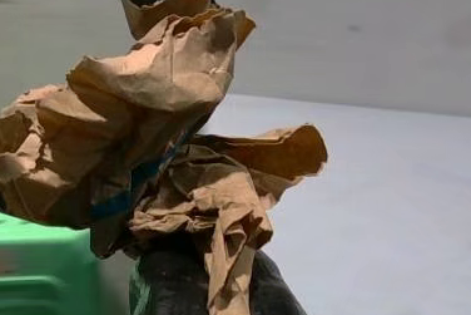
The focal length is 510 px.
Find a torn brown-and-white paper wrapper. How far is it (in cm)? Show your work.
Pixel: (103, 153)
Edges: (73, 228), (219, 5)
Apparent span = sqrt((219 - 73)**2 + (228 - 5)**2) = 267 px
Real span ~ 5.3 cm
Depth = focal length * real span / apparent span = 510 * 5.3 / 267 = 10.1 cm
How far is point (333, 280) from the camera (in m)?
0.302
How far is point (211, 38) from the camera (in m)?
0.097
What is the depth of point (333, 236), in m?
0.358
